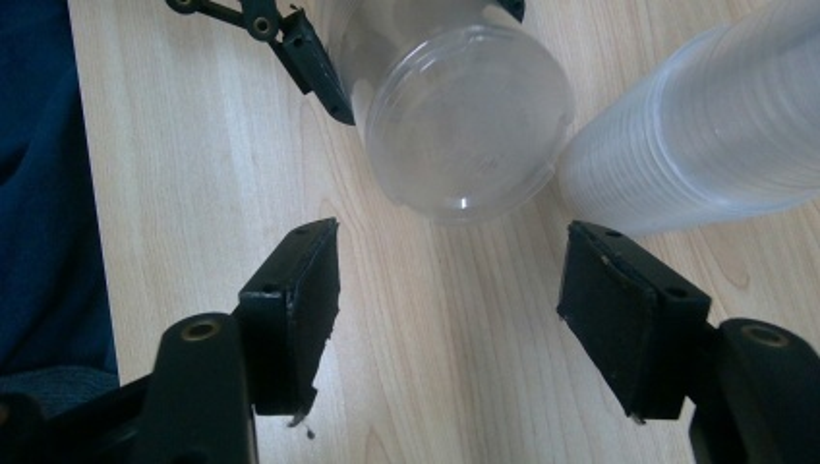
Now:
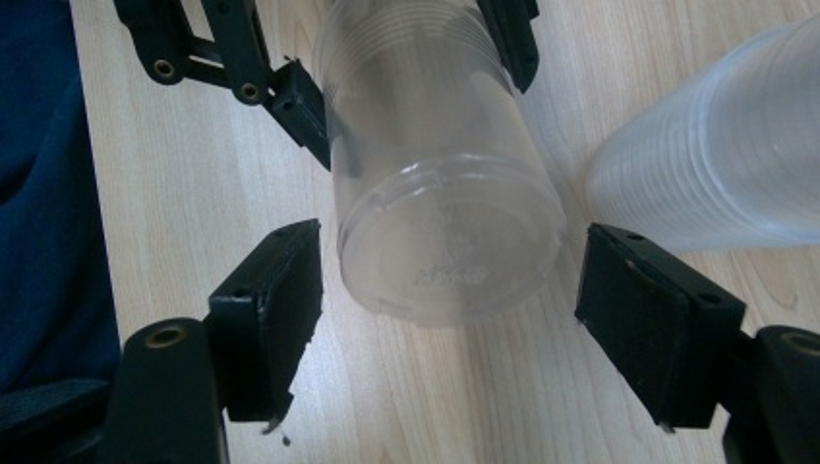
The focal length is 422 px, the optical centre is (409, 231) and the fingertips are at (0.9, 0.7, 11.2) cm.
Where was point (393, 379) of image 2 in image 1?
[379, 358]
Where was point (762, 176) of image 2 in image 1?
[709, 157]
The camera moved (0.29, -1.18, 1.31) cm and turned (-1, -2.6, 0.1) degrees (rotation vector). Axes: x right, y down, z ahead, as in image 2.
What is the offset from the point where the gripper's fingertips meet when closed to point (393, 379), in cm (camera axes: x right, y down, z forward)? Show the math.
In image 1: (379, 358)
Lens distortion: small
Without the rotation = (379, 358) rotated by (1, 2.6, -0.1) degrees = (399, 350)
Disparity in y = 350 - 379 = -29 px
Pixels from centre = 350 - 231 = 119 px
Depth = (focal length · move down - pixels from centre · move ahead) / disparity = (422 · (-1.18) - 119 · 1.31) / (-29) = (-497.96 - 155.89) / (-29) = -653.85 / (-29) = 22.5 cm
Right of the camera = (x - centre x) · depth / focal length = (393 - 409) · 22.5 / 422 = -0.9 cm
Down from the camera = (y - centre y) · depth / focal length = (379 - 231) · 22.5 / 422 = 7.9 cm
From the fingertips = (right, down, depth) - fingertips = (-0.9, 7.9, 22.5) - (0.9, 0.7, 11.2) = (-1.8, 7.2, 11.3) cm
If I closed now, would that point be between the fingertips? no
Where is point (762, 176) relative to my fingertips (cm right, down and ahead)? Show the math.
In image 1: (709, 157)
Lens distortion: small
Without the rotation = (709, 157) rotated by (1, 2.6, -0.1) degrees = (740, 146)
Disparity in y = 146 - 176 = -30 px
Pixels from centre = 146 - 231 = -85 px
Depth = (focal length · move down - pixels from centre · move ahead) / disparity = (422 · (-1.18) - (-85) · 1.31) / (-30) = (-497.96 - (-111.35)) / (-30) = -386.61 / (-30) = 12.9 cm
Right of the camera = (x - centre x) · depth / focal length = (762 - 409) · 12.9 / 422 = 10.8 cm
Down from the camera = (y - centre y) · depth / focal length = (176 - 231) · 12.9 / 422 = -1.7 cm
From the fingertips = (right, down, depth) - fingertips = (10.8, -1.7, 12.9) - (0.9, 0.7, 11.2) = (9.9, -2.4, 1.7) cm
If I closed now, would that point be between the fingertips? no
